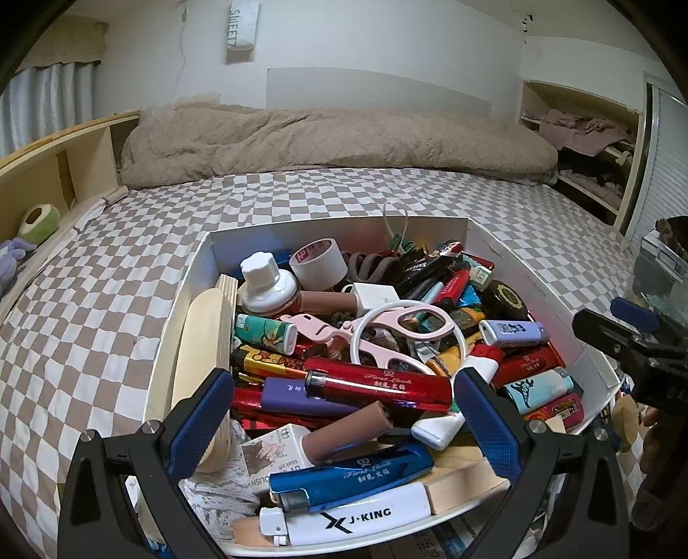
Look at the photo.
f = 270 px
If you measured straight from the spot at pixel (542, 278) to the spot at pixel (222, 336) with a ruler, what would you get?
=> Just about 52.2 cm.
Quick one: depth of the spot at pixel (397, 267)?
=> Looks like 24.9 cm.
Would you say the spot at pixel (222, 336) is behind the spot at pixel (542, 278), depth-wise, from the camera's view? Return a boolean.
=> False
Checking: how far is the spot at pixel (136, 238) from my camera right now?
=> Estimated at 43.4 cm.
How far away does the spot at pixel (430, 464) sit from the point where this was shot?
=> Approximately 11.0 cm.
